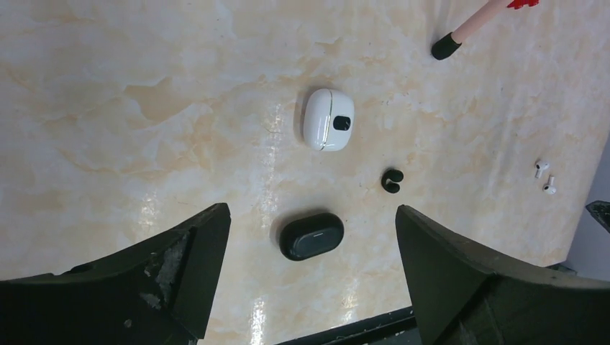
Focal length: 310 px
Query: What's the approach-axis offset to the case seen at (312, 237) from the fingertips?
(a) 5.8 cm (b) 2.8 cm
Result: a
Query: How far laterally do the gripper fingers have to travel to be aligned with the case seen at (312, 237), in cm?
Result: Right 0.2 cm
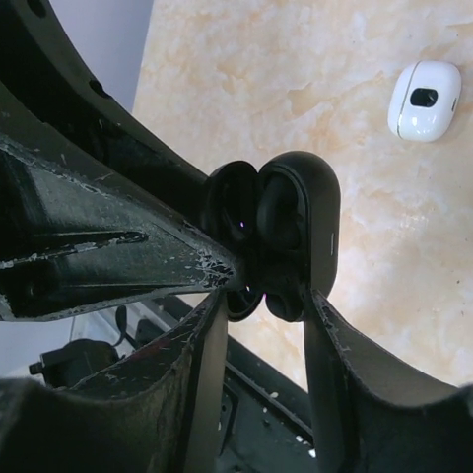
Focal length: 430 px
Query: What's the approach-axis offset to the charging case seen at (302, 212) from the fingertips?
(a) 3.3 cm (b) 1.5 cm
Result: b
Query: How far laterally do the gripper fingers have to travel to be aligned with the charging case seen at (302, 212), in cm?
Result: Right 1.2 cm
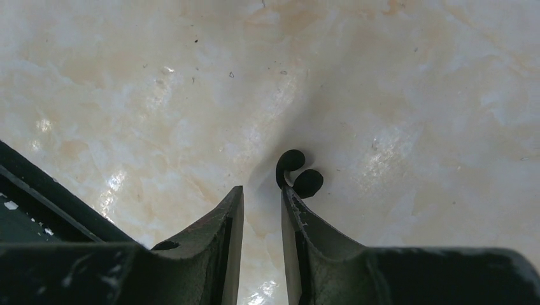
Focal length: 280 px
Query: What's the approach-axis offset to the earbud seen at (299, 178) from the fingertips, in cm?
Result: 0.8 cm
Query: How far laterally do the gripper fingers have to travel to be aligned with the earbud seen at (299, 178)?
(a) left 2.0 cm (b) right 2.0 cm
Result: b
